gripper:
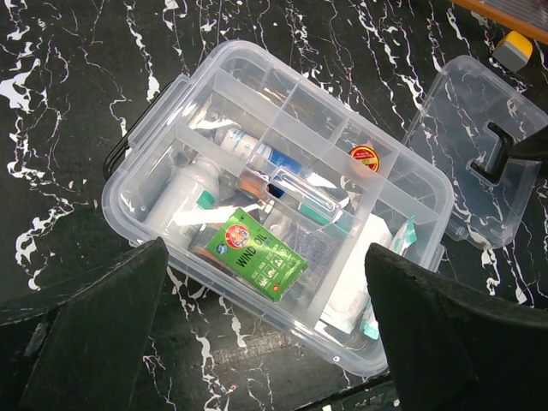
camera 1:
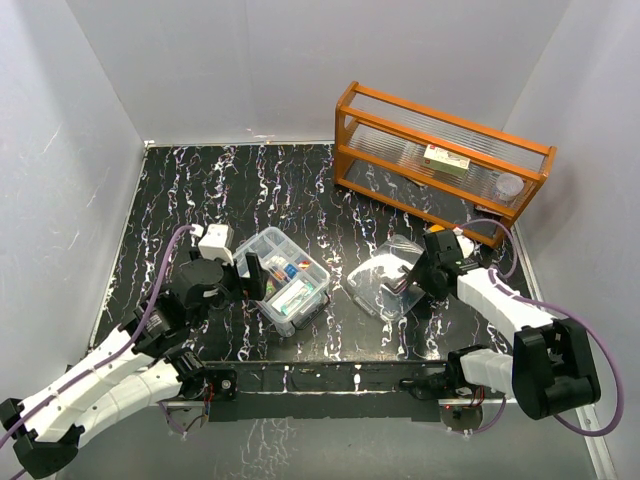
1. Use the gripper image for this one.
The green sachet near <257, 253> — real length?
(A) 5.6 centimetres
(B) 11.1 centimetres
(A) 5.6 centimetres
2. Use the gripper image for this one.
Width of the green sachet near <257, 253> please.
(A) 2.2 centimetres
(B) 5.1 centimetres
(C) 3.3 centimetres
(C) 3.3 centimetres
